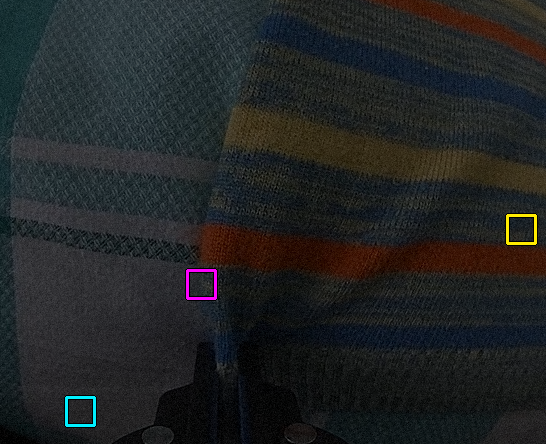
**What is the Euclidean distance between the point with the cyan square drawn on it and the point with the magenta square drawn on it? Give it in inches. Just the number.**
2.5

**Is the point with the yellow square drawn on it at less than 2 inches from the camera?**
No.

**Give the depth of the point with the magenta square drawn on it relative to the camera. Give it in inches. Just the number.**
3.8

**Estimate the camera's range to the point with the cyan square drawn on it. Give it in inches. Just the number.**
4.2

